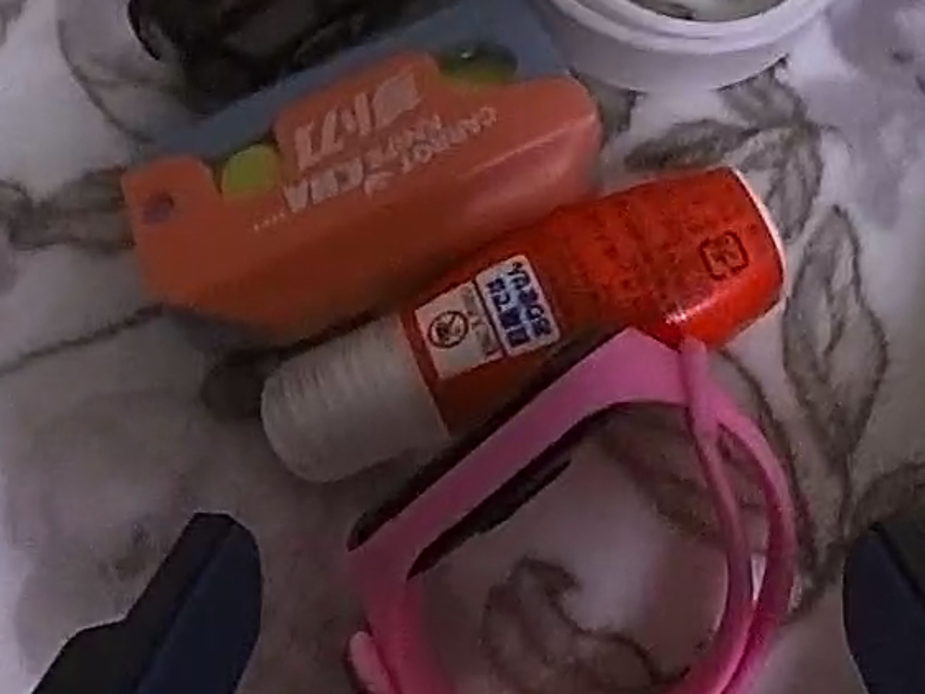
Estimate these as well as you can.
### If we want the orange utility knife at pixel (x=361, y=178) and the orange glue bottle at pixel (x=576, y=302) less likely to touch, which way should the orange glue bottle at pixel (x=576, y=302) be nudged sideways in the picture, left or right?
Right.

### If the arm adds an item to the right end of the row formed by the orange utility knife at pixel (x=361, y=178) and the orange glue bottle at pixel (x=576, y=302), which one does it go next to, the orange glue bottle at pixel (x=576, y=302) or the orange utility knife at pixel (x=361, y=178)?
The orange glue bottle.

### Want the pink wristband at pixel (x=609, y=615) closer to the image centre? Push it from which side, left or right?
Right.

